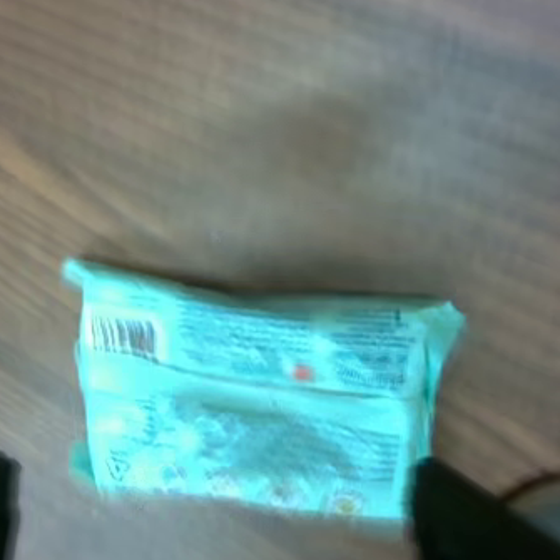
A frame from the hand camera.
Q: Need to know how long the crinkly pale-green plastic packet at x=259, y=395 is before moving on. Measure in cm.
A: 11.5cm
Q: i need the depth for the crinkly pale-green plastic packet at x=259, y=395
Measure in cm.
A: 17.2cm
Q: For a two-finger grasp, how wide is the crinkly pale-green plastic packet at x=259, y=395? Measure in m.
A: 0.072m
